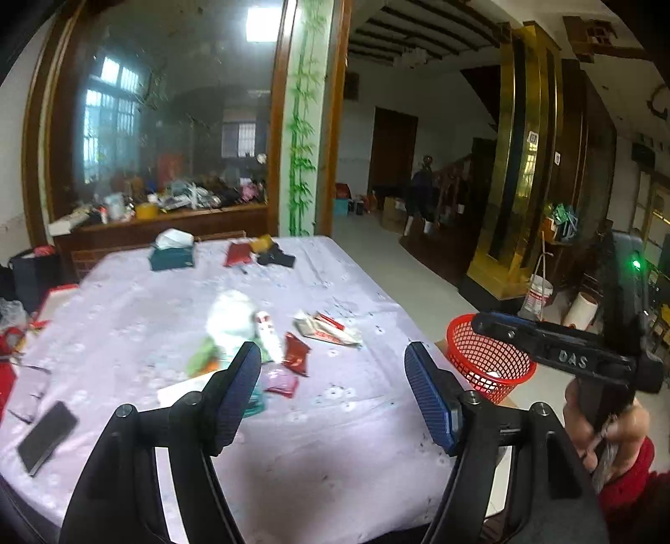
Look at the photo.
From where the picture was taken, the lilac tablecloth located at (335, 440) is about 28.6 cm away.
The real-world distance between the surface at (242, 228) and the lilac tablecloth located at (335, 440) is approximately 97.0 cm.
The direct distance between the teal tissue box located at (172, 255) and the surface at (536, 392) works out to 204.1 cm.
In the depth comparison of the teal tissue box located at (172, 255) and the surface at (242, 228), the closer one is the teal tissue box located at (172, 255).
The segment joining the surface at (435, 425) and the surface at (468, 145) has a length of 557.8 cm.
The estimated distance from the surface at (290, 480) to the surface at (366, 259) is 265.0 cm.
